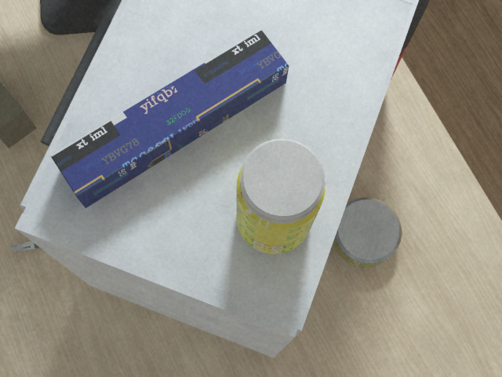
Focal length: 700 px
From the viewpoint of this shot, is the can at pixel (368, 232) under 1000 mm away? Answer yes or no.

yes

Which is further into the scene, the jar at pixel (278, 195) or the box at pixel (171, 118)?

box

Need depth of the battery at pixel (23, 247) from the camera. Answer in millimetres. Just the number.

876

If I'm looking through this camera, how far away is the point at (13, 245) (millimetres)? Just the number.

878

I'd like to know which is nearer the camera: the point at (379, 87) or the point at (75, 27).

point at (379, 87)

